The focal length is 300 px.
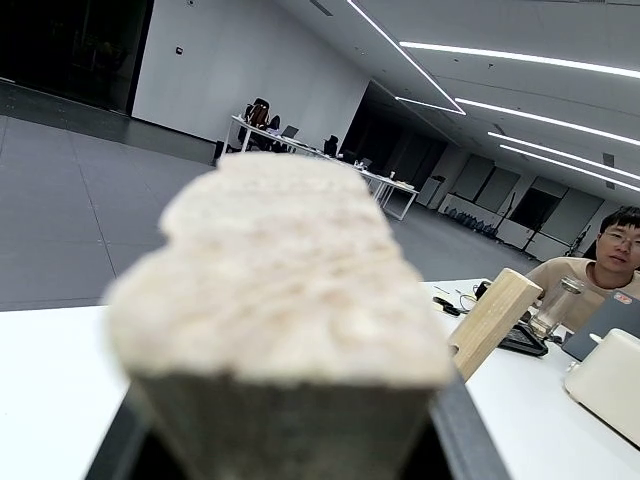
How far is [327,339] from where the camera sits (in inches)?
1.88

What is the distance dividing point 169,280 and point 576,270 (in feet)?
4.909

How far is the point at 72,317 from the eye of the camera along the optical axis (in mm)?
332

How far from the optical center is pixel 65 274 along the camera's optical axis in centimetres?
132.6

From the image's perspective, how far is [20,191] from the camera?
170.2cm

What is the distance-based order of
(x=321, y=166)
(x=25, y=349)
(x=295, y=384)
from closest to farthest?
(x=295, y=384), (x=321, y=166), (x=25, y=349)

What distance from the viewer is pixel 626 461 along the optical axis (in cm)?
51.6

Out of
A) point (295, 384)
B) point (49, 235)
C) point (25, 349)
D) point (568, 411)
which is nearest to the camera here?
point (295, 384)

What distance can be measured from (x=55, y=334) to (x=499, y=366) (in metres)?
0.757

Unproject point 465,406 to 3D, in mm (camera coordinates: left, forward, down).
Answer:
(-29, 61, 31)

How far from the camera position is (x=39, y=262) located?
131.4 cm

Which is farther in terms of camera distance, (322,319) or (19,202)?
(19,202)

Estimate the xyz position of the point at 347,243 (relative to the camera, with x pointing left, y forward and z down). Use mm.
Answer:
(-6, 65, -2)

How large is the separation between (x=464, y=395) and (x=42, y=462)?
29.5cm

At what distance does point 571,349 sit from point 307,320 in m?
1.139

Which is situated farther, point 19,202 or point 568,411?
point 19,202

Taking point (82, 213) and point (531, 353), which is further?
point (82, 213)

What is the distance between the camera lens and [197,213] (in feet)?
0.208

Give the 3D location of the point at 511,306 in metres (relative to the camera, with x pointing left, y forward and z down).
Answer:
(-0.213, 0.335, 0.058)

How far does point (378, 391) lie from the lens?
47mm

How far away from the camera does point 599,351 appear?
65.0cm

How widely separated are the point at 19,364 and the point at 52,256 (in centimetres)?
146.7

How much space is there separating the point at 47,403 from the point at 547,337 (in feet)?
3.535
